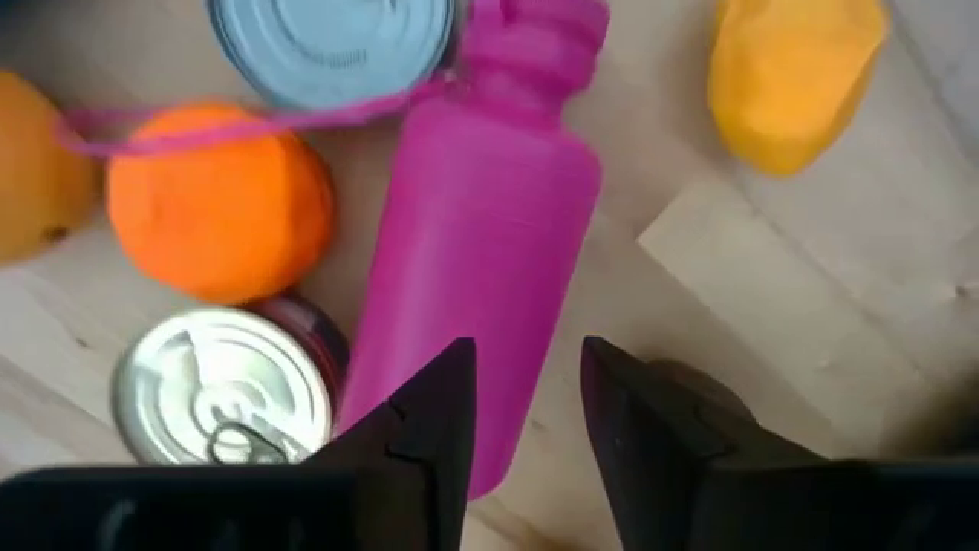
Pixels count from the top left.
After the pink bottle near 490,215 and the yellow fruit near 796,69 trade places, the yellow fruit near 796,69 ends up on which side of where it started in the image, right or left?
Left.
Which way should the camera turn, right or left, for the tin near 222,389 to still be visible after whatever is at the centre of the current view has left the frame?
Left.
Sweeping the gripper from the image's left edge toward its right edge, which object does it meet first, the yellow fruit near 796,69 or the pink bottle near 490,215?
The pink bottle.
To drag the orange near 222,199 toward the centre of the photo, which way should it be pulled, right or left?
Right.
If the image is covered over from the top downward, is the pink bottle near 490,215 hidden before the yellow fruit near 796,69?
No.
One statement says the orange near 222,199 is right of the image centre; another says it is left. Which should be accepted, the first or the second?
The second.
